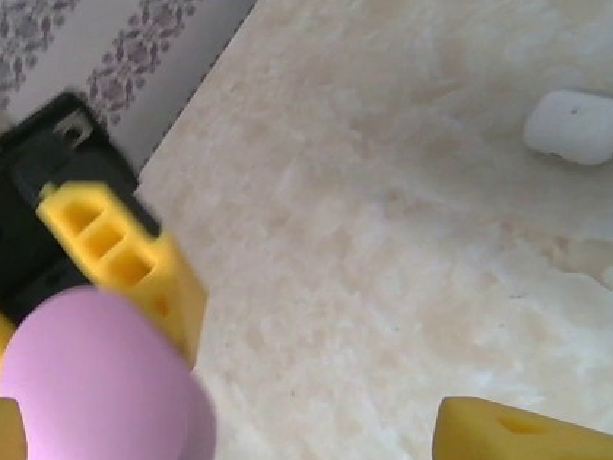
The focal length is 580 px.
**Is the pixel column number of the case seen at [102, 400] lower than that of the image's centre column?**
yes

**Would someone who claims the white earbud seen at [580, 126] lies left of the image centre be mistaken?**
yes

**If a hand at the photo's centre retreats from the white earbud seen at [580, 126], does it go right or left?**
left

